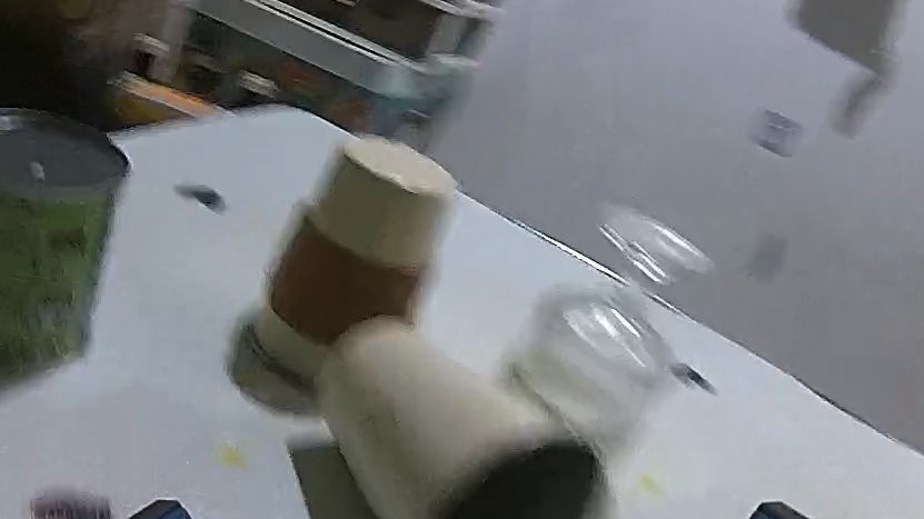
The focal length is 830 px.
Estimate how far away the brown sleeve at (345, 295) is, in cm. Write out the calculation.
True size ≈ 5.7 cm
Endpoints: (278, 264), (391, 317)
Size in the image = √((391 − 278)² + (317 − 264)²) = 125 px
Distance from the camera = focal length × true size / size in the image = 830 × 5.7 / 125 = 37.8 cm
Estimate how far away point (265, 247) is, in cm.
47.2
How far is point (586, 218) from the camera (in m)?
1.280
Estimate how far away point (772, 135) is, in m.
1.151
